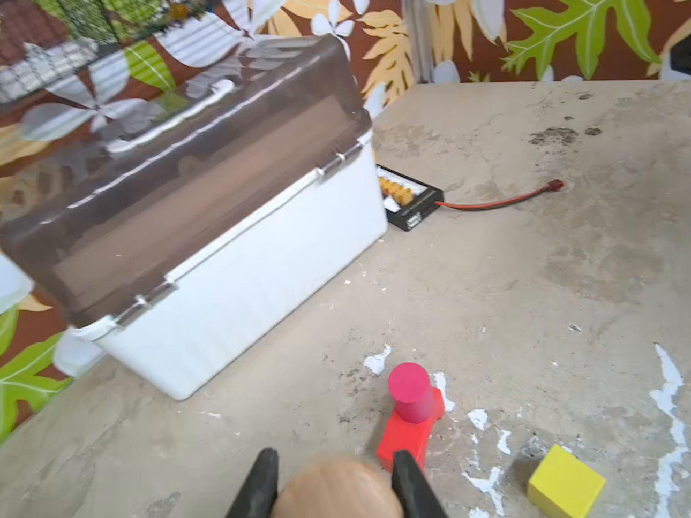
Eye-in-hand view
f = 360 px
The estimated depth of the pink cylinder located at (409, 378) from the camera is 255 mm.
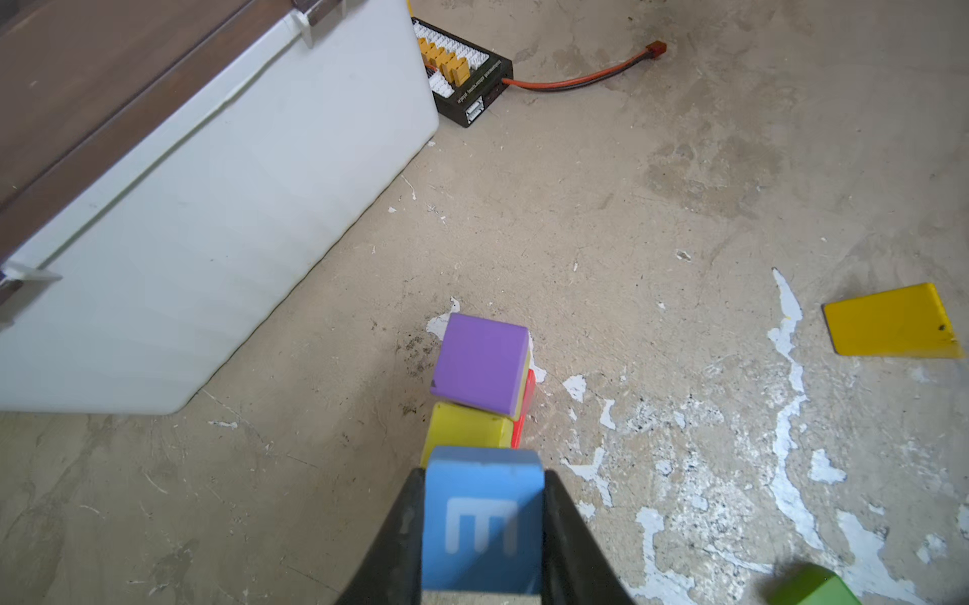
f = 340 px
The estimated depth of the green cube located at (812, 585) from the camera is 154 mm.
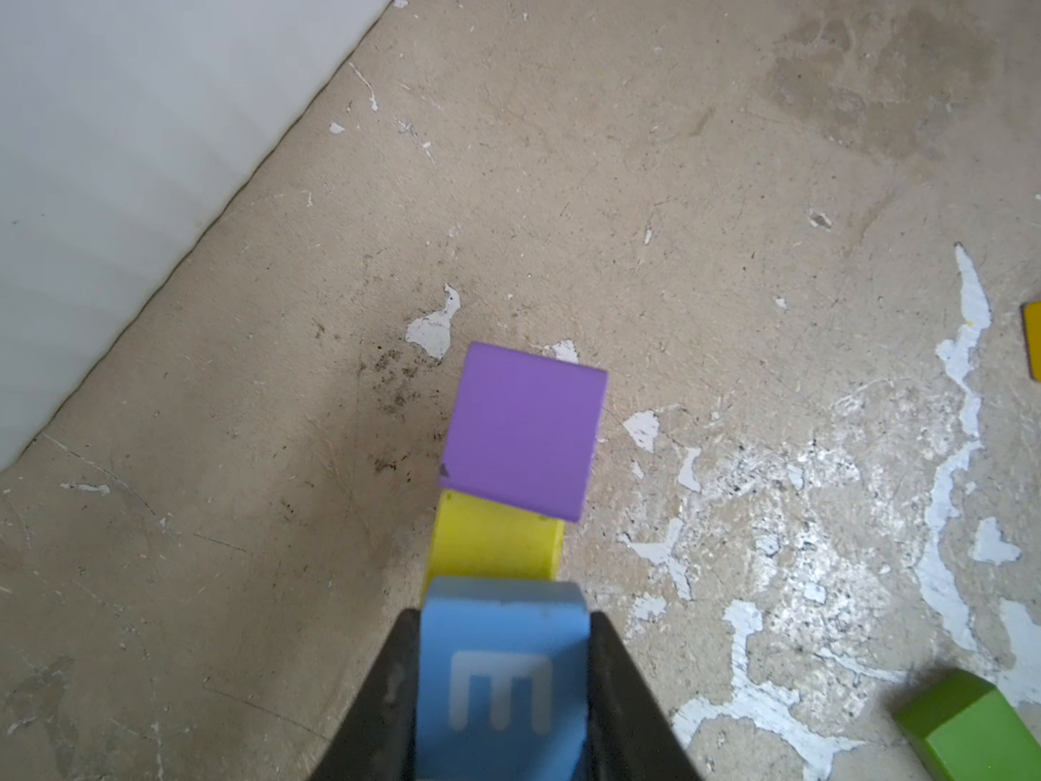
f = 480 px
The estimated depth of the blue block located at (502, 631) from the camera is 85 mm.
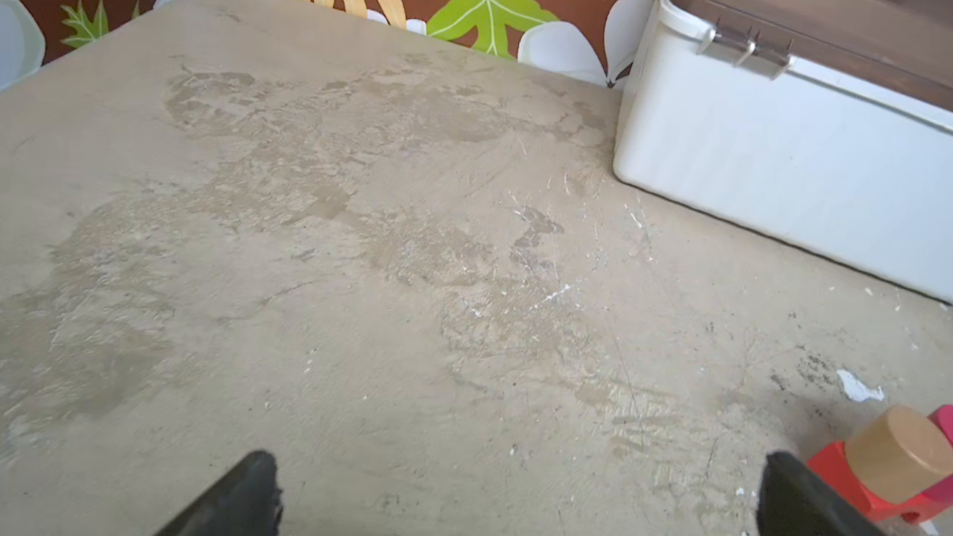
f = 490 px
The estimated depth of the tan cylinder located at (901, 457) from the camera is 208 mm.
